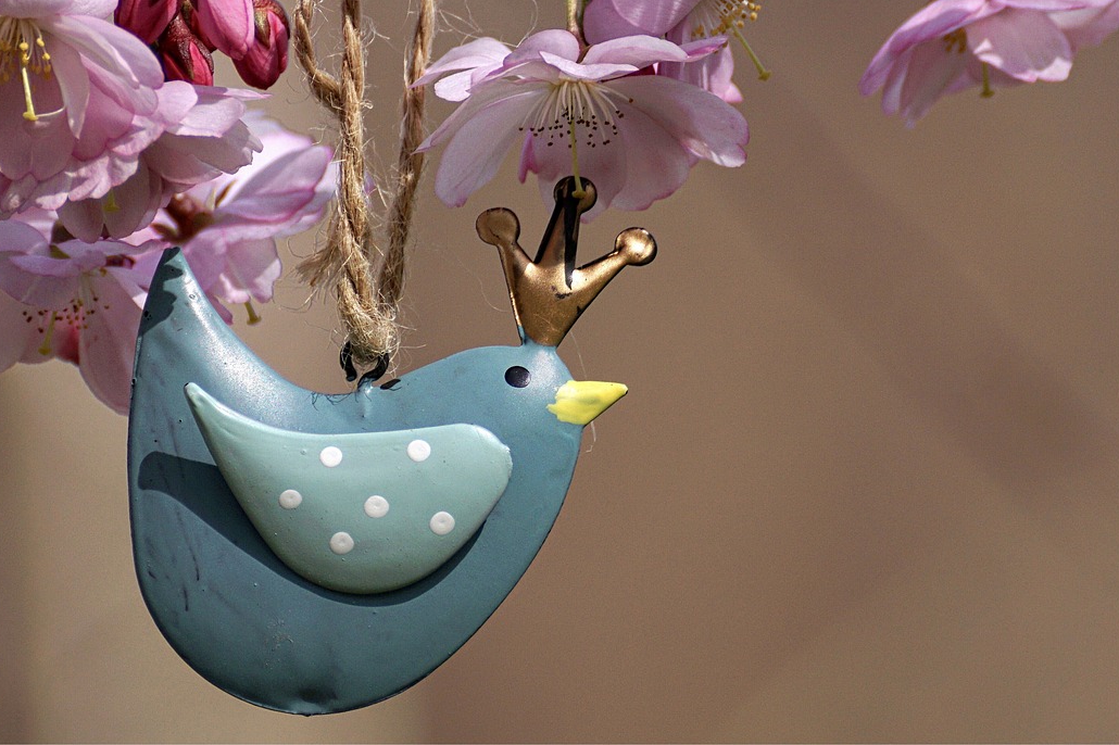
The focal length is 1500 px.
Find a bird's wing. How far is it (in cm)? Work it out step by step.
Position in the image: (356, 492)
Endpoints: (223, 472), (490, 512)
Size in the image = sqrt((490 - 223)^2 + (512 - 472)^2) = 270 px
Real size: about 3.0 cm
Depth = focal length * real size / size in the image = 1500 * 3.0 / 270 = 16.7 cm
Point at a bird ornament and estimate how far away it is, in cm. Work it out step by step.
Position in the image: (354, 482)
Endpoints: (150, 611), (655, 253)
Size in the image = sqrt((655 - 150)^2 + (611 - 253)^2) = 619 px
Real size: about 7.0 cm
Depth = focal length * real size / size in the image = 1500 * 7.0 / 619 = 17.0 cm
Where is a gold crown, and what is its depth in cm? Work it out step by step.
Position in the image: (555, 265)
Endpoints: (512, 307), (640, 228)
Size in the image = sqrt((640 - 512)^2 + (307 - 228)^2) = 150 px
Real size: about 1.8 cm
Depth = focal length * real size / size in the image = 1500 * 1.8 / 150 = 18.0 cm
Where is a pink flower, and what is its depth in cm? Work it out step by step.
Position in the image: (588, 121)
Endpoints: (422, 146), (741, 115)
Size in the image = sqrt((741 - 422)^2 + (146 - 115)^2) = 321 px
Real size: about 4.0 cm
Depth = focal length * real size / size in the image = 1500 * 4.0 / 321 = 18.7 cm
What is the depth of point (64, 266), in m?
0.186
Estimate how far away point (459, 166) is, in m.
0.188
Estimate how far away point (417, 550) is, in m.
0.168
